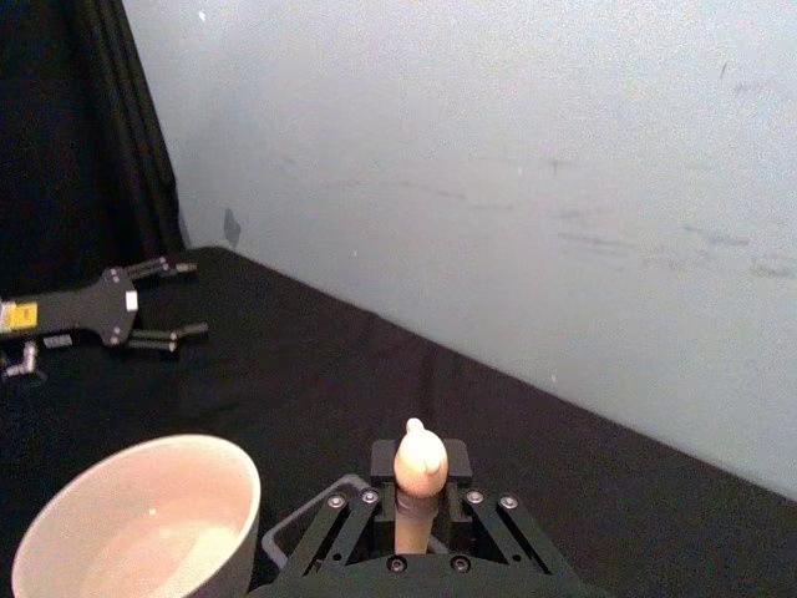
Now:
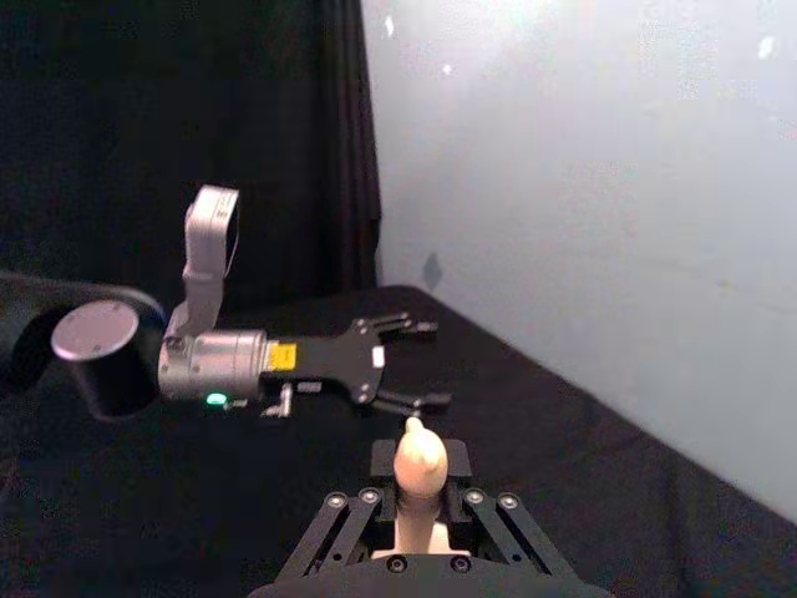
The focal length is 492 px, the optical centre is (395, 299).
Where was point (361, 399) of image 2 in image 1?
[113, 341]
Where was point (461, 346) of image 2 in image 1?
[261, 293]
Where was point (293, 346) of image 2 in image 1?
[33, 305]
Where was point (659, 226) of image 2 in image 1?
[395, 150]
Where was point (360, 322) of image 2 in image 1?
[112, 272]
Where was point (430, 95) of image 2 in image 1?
[193, 44]
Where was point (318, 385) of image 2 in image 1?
[67, 337]
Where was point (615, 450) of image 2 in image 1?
[390, 353]
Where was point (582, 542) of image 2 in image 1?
[352, 431]
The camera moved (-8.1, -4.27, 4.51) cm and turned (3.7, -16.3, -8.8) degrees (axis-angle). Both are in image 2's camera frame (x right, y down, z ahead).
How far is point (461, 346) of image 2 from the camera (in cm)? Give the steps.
Match in image 1: (261, 293)
Lens distortion: small
With the camera's turn undone = (261, 293) rotated by (-3.7, 16.3, 8.8) degrees = (404, 315)
Shift in x = 404 - 461 = -57 px
Pixels from centre = 404 - 395 = 9 px
Depth = (focal length * move right - pixels from centre * move ahead) / shift = (492 * (-8.1) - 9 * 4.51) / (-57) = (-3985.2 - 40.59) / (-57) = -4025.79 / (-57) = 70.6 cm
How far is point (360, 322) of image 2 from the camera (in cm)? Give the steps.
Match in image 1: (112, 272)
Lens distortion: small
With the camera's turn undone = (112, 272) rotated by (-3.7, 16.3, 8.8) degrees = (280, 277)
Shift in x = 280 - 360 = -80 px
Pixels from centre = 280 - 395 = -115 px
Depth = (focal length * move right - pixels from centre * move ahead) / shift = (492 * (-8.1) - (-115) * 4.51) / (-80) = (-3985.2 - (-518.65)) / (-80) = -3466.55 / (-80) = 43.3 cm
